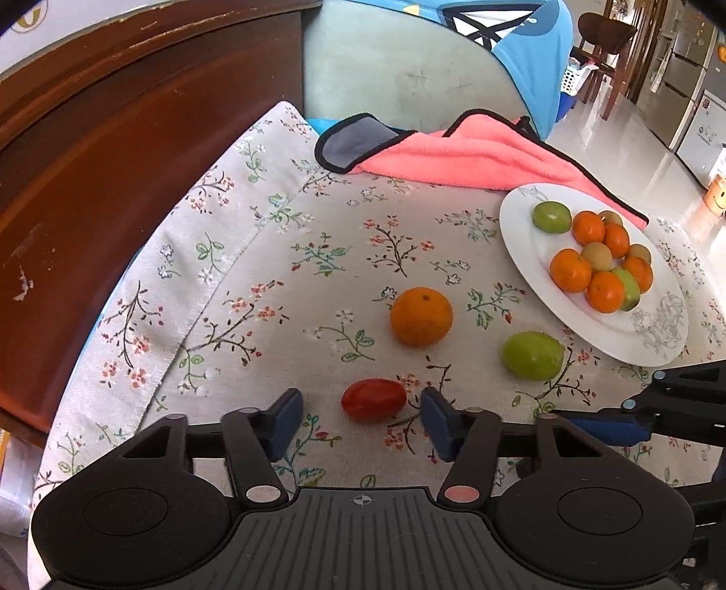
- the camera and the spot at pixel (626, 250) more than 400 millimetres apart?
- No.
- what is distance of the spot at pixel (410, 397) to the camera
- That's 17.1 centimetres.
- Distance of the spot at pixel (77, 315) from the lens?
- It's roughly 14.9 centimetres from the lens.
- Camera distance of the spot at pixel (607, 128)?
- I'd estimate 153.6 centimetres.
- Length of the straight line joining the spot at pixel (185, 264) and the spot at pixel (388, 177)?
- Straight line: 19.1 centimetres.
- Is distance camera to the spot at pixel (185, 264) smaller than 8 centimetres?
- No.
